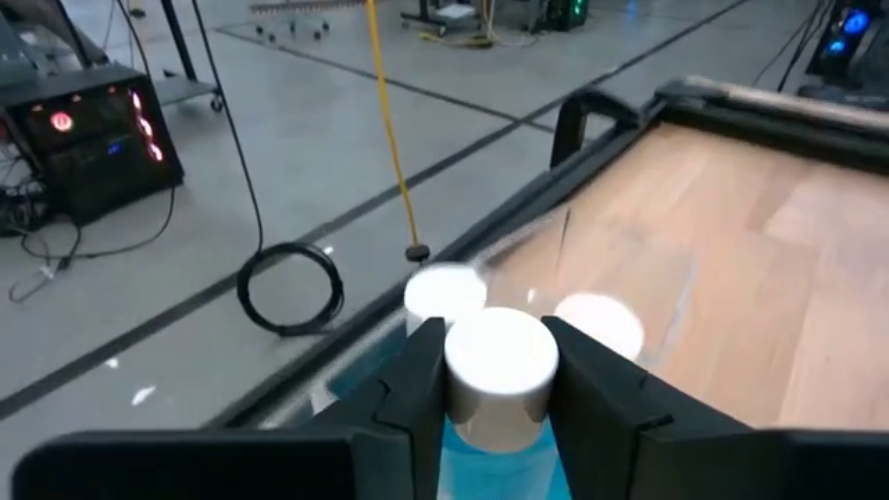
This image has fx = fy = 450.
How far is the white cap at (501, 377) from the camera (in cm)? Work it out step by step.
Real size ~ 2.9 cm
Opposite edges: (501, 307), (501, 452)
Size in the image = 452 - 307 = 145 px
Depth = focal length * real size / size in the image = 450 * 2.9 / 145 = 9.0 cm
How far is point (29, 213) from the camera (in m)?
1.741
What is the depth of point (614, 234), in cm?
30.8
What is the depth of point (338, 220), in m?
1.809
